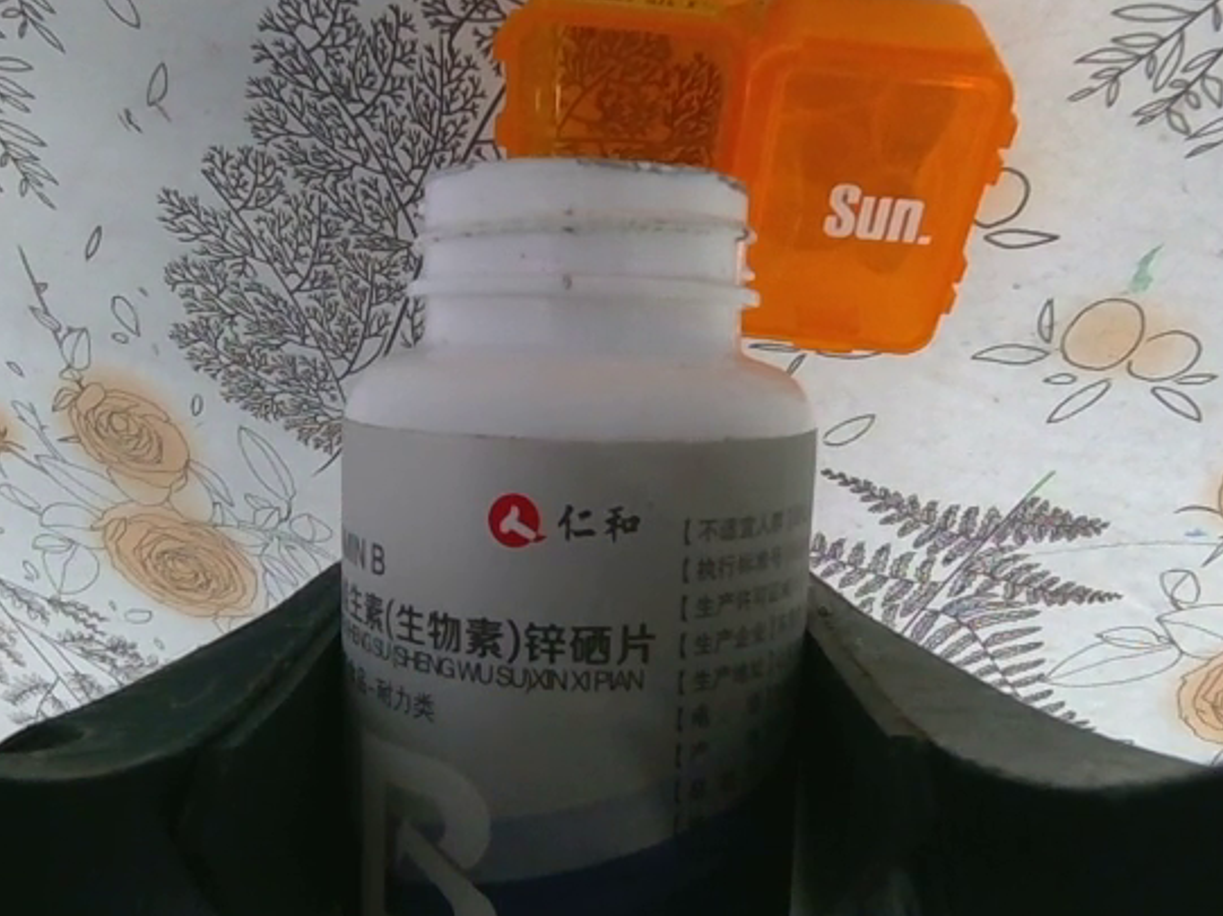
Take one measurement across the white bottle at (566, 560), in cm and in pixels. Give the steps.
Physical size ≈ 4.5 cm
Endpoints: (344, 560), (805, 560)
Size in the image = 805 − 344 = 461 px
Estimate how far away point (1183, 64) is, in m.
0.118
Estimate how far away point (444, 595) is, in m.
0.086
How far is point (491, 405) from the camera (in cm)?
8.5
